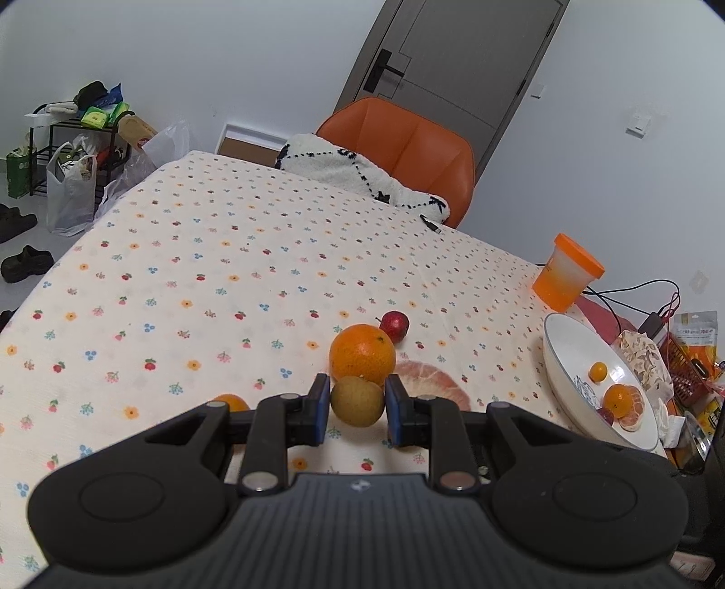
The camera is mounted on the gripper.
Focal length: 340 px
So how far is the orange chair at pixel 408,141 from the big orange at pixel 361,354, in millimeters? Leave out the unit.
887
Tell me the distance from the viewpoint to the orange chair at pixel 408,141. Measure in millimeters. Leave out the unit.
905
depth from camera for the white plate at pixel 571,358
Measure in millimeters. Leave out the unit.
352
